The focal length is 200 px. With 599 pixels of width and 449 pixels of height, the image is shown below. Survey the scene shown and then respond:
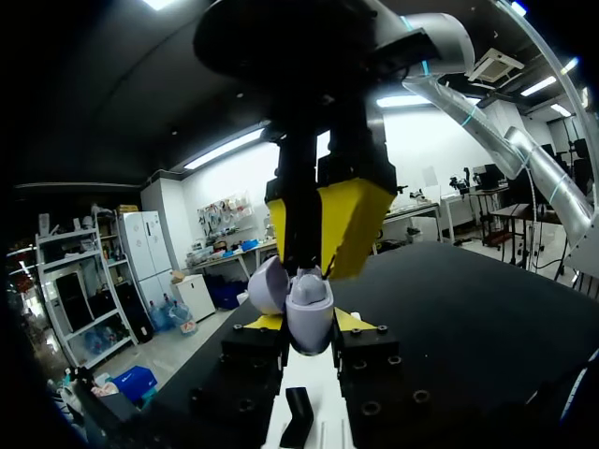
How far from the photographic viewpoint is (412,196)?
2.29 m

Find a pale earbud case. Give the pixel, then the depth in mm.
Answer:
[309, 315], 83 mm

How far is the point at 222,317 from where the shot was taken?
2.31 m

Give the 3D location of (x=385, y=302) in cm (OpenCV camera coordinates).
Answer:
(14.2, 13.3, 35.8)

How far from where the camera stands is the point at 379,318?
310 mm

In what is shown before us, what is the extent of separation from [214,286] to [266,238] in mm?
1195

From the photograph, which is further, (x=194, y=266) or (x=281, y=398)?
(x=194, y=266)

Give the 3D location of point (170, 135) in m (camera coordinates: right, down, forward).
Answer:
(-2.485, -1.751, 2.444)

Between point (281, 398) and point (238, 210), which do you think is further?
point (238, 210)

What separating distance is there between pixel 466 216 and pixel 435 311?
150.12 inches

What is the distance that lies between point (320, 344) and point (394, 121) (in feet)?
12.15

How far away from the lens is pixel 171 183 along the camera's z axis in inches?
122.55

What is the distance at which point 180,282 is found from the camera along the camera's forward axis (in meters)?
2.22

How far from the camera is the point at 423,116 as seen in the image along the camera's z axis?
2739 mm

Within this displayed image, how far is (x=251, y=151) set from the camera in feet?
10.57

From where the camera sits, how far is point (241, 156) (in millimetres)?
3250

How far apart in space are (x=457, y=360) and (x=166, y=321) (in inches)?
122.69

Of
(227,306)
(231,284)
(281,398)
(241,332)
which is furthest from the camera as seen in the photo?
(231,284)
